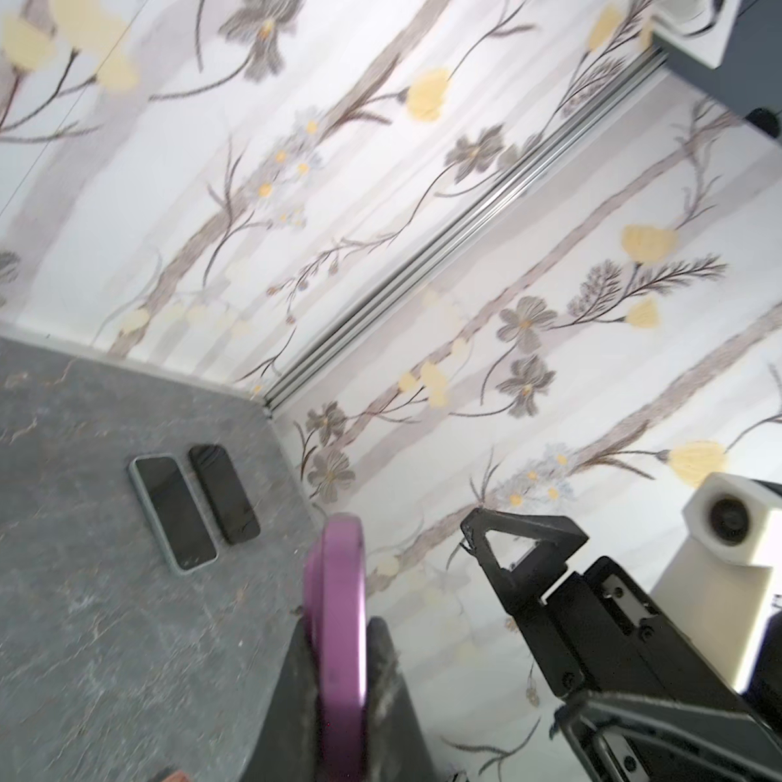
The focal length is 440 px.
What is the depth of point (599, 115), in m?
0.79
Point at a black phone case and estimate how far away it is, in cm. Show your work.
Position in the image: (235, 533)
Opposite edges: (203, 445), (246, 540)
Span in the image = sqrt((246 - 203)^2 + (540 - 445)^2) = 104 px
Actual span ≈ 15.0 cm
Depth = focal length * actual span / span in the image = 440 * 15.0 / 104 = 63.5 cm
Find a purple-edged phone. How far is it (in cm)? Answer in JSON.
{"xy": [335, 560], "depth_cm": 7.6}
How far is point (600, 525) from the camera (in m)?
0.70
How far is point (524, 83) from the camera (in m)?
0.70
